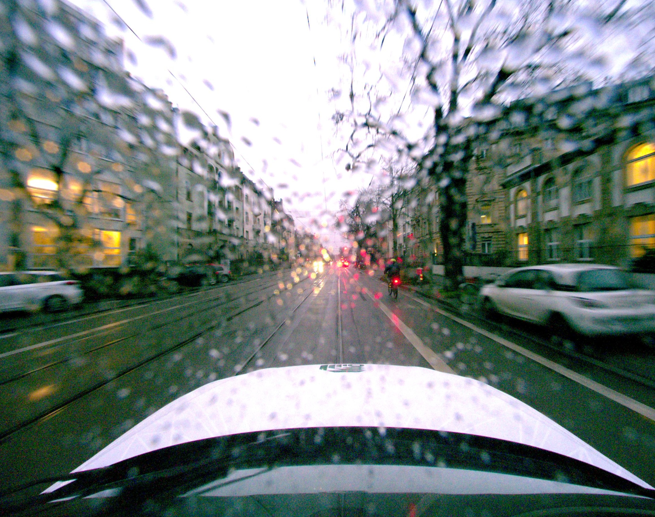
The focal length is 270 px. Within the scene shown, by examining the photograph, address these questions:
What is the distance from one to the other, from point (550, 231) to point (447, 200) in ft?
43.6

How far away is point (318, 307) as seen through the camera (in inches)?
365

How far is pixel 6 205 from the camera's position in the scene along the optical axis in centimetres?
1474

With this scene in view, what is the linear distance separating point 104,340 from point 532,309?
29.4ft

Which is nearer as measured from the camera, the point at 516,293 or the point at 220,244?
the point at 516,293

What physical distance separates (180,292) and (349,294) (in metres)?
9.30

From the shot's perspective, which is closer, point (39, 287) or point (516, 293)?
point (516, 293)

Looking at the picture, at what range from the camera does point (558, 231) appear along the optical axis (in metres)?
18.7

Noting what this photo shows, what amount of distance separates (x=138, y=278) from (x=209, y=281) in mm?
6409

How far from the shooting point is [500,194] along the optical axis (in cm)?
3126

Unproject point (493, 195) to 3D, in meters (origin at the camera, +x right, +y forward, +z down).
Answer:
(19.53, 31.36, -7.33)

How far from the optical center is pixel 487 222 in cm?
3212

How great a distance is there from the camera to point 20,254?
59.1 feet

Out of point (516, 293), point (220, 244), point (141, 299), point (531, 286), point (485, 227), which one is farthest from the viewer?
point (220, 244)

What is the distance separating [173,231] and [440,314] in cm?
2908

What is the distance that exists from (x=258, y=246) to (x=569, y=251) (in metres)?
47.4

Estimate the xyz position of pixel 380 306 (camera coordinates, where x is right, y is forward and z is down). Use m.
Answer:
(1.82, 9.18, 1.62)

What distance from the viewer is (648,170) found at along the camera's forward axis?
12.9m

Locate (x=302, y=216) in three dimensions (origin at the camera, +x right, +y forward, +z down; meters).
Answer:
(-4.37, 48.52, -7.28)

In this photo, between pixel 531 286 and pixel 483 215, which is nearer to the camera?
pixel 531 286

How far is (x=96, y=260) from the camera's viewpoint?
70.1 feet

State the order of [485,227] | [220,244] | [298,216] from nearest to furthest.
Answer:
[485,227]
[220,244]
[298,216]

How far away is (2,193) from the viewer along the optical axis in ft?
48.2
